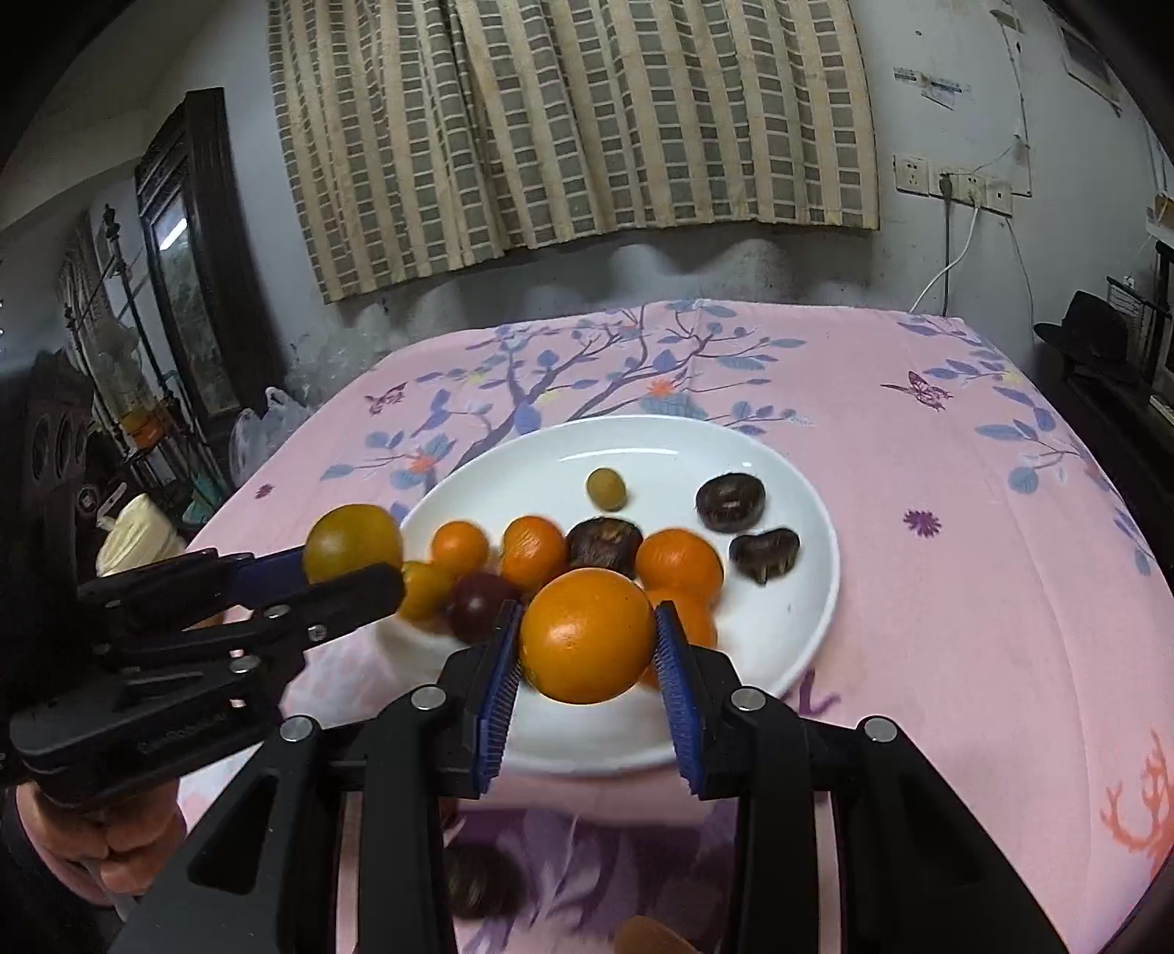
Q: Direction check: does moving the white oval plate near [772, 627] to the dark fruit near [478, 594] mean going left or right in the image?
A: left
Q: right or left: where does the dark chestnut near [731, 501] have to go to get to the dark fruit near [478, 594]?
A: left
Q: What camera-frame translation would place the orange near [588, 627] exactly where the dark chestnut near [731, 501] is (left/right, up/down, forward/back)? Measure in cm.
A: right by 8.2 centimetres, up by 2.9 centimetres, forward by 14.9 centimetres
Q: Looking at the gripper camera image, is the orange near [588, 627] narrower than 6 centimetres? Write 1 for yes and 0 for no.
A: 1
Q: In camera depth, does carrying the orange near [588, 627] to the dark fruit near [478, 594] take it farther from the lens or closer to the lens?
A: farther
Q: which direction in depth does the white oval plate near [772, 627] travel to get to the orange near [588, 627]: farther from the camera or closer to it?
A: closer
